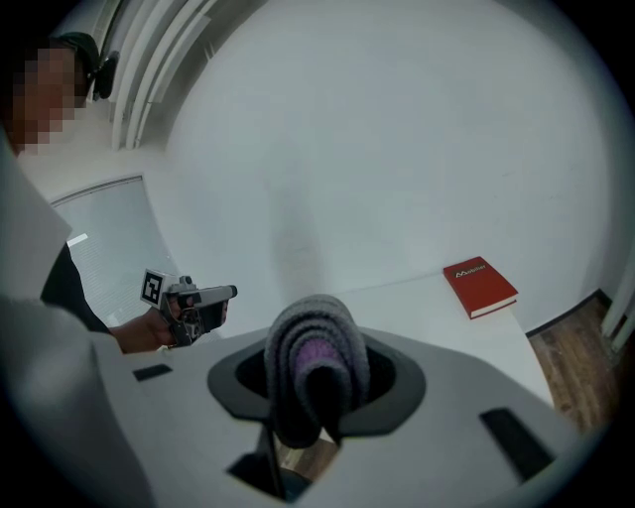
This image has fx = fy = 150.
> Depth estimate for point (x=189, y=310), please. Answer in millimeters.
approx. 218 mm
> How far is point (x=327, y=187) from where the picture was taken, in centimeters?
approx. 58.1 cm
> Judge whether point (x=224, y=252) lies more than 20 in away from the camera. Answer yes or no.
yes
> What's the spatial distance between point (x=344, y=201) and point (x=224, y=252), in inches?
approx. 37.2 in
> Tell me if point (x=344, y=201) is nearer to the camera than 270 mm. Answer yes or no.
no
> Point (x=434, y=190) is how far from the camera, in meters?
approx. 0.430 m
